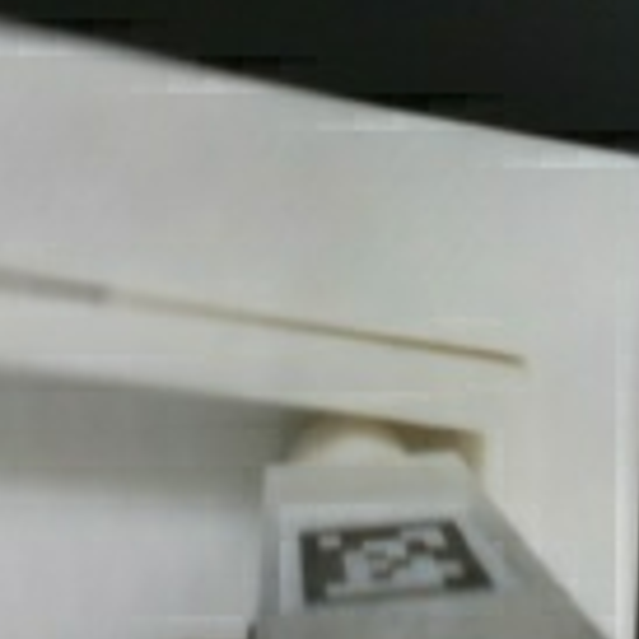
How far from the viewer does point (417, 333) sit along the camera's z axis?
0.389ft

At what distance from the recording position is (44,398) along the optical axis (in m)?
0.146

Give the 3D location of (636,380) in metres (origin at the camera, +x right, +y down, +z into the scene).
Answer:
(0.052, 0.006, 0.119)

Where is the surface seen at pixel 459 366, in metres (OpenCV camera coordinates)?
(0.023, 0.004, 0.119)

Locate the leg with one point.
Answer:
(412, 613)

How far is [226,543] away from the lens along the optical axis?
0.147 m

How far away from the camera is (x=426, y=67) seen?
0.146 meters

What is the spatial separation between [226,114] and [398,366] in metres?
0.036

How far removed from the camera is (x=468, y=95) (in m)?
0.147

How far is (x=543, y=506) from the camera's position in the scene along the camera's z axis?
11.9 cm

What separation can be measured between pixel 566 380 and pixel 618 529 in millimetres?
16

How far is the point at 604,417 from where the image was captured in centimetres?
11.9

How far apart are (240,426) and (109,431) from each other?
25 mm

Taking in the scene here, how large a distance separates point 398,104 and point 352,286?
0.037 m

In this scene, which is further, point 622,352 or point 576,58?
point 576,58

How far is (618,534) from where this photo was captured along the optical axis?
0.119 meters

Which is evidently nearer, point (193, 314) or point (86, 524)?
point (193, 314)
